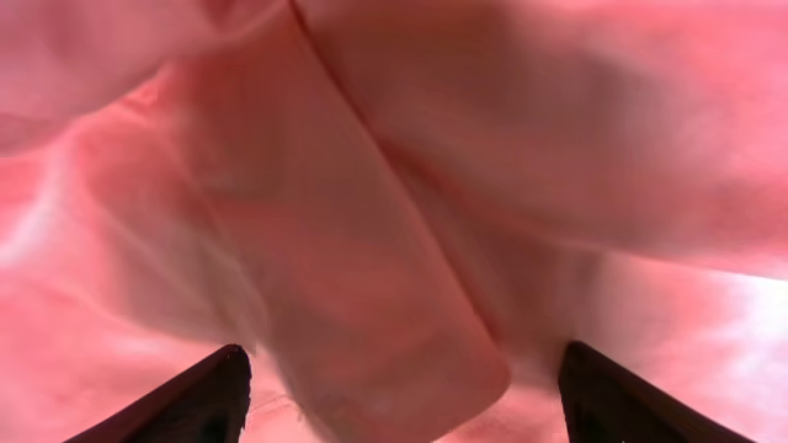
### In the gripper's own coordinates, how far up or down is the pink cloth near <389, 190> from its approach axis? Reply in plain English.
It's 3.9 cm up in the gripper's frame.

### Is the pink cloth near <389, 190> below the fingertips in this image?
No.

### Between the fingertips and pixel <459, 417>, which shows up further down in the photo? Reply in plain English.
Pixel <459, 417> is further down in the photo.

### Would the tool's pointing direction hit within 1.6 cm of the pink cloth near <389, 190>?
No.

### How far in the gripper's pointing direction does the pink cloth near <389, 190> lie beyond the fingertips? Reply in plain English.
Estimated 1.3 cm.

